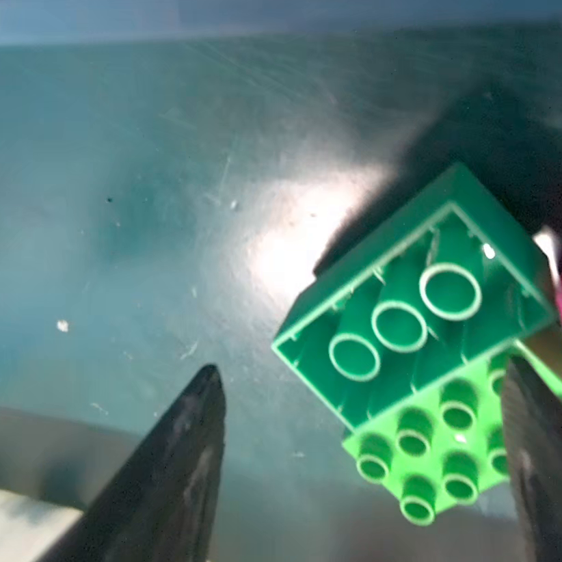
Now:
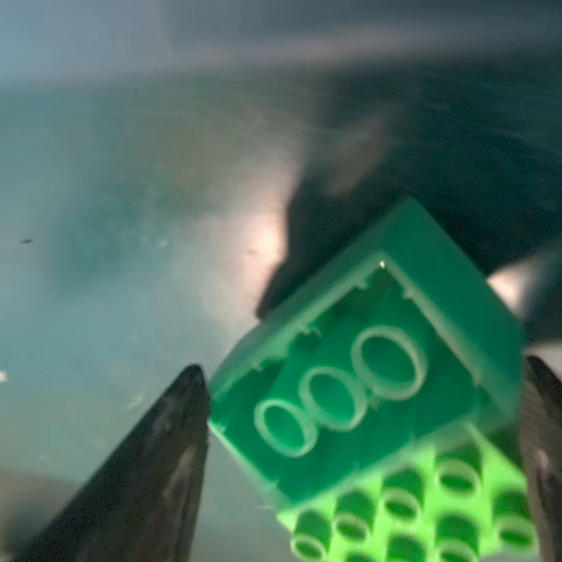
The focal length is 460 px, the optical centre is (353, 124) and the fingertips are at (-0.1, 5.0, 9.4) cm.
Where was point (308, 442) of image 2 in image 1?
[376, 366]
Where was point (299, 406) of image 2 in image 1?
[369, 336]
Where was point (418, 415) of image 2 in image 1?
[468, 339]
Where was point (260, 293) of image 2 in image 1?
[323, 249]
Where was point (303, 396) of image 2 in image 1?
[374, 327]
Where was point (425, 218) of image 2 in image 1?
[472, 177]
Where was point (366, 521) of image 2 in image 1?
[425, 435]
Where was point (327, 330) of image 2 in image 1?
[389, 274]
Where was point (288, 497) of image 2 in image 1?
[349, 422]
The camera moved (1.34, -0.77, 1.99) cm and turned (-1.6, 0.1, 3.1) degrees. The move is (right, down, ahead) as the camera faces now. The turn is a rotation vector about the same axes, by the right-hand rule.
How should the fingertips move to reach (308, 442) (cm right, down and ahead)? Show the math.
Same point in image 1: (376, 366)
Lens distortion: small
Corrected for the turn = (376, 366) rotated by (1.6, -0.1, -3.1) degrees = (387, 348)
Parallax in y = 348 - 442 = -94 px
Pixels from centre = 348 - 124 = 224 px
Depth = (focal length * move down - pixels from centre * move ahead) / parallax = (460 * (-0.77) - 224 * 1.99) / (-94) = (-354.2 - 445.76) / (-94) = -799.96 / (-94) = 8.5 cm
Right of the camera: about -0.9 cm
Down from the camera: about 5.5 cm
Offset = (right, down, depth) - fingertips = (-0.9, 5.5, 8.5) - (-0.1, 5.0, 9.4) = (-0.8, 0.5, -0.9) cm
Between the fingers? yes
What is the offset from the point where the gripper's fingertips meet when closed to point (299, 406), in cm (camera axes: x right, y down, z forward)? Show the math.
Same point in image 1: (369, 336)
Lens distortion: small
Corrected for the turn = (369, 336) rotated by (1.6, -0.1, -3.1) degrees = (379, 319)
Parallax in y = 319 - 406 = -87 px
Pixels from centre = 319 - 124 = 195 px
Depth = (focal length * move down - pixels from centre * move ahead) / parallax = (460 * (-0.77) - 195 * 1.99) / (-87) = (-354.2 - 388.05) / (-87) = -742.25 / (-87) = 8.5 cm
Right of the camera: about -1.0 cm
Down from the camera: about 4.9 cm
Offset = (right, down, depth) - fingertips = (-1.0, 4.9, 8.5) - (-0.1, 5.0, 9.4) = (-0.9, -0.1, -0.9) cm
Between the fingers? yes
